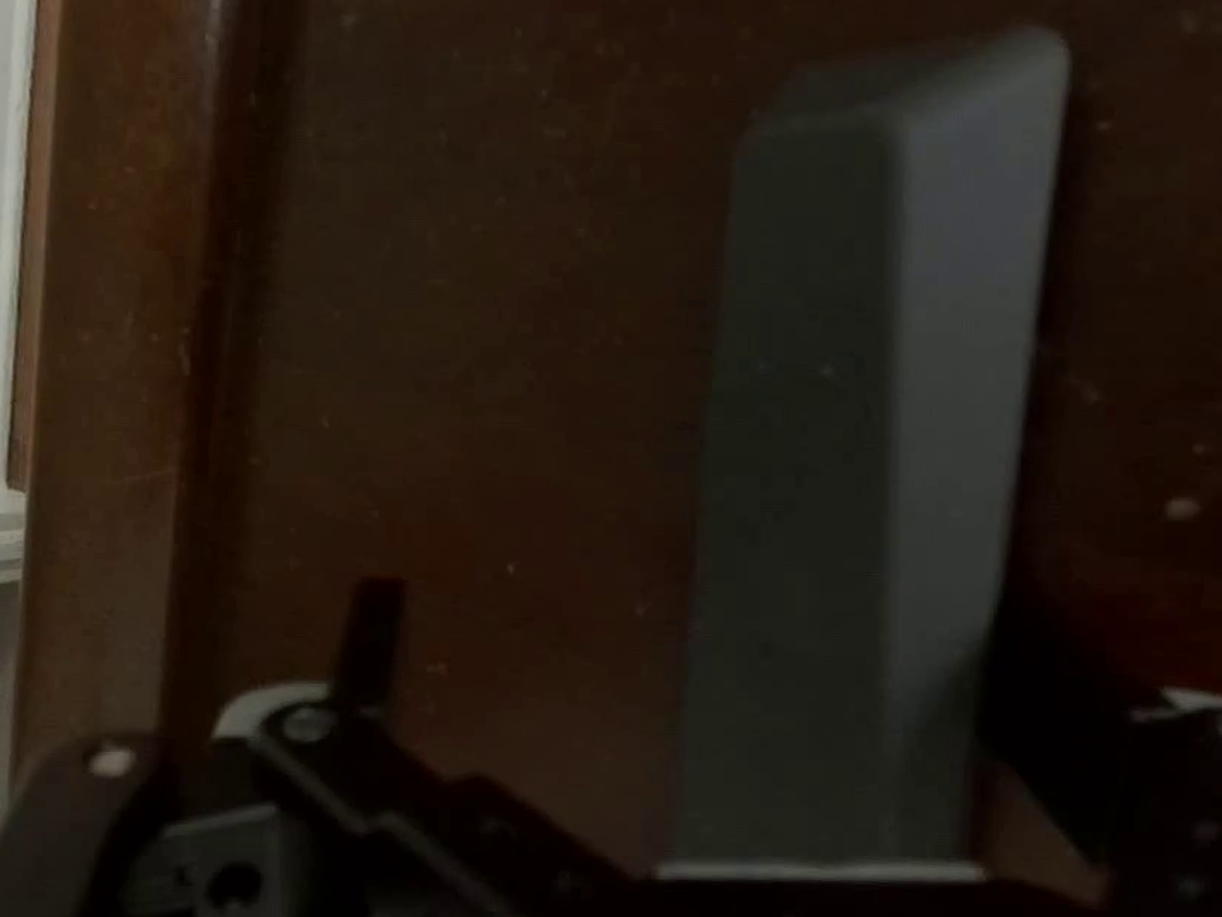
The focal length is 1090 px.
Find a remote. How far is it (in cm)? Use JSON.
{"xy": [830, 458], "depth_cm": 14.4}
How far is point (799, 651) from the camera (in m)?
0.151
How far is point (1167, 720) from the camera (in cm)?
12.3
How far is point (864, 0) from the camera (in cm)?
16.8
